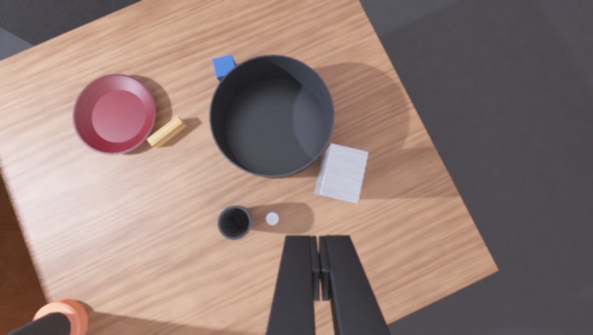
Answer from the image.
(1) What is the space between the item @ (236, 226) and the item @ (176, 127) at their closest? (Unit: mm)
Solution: 190mm
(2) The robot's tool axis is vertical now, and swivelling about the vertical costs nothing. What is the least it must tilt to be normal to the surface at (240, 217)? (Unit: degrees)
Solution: 0 degrees
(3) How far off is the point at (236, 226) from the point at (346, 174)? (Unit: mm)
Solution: 246mm
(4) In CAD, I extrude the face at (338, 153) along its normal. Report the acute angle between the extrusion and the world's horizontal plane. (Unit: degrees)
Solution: 90 degrees
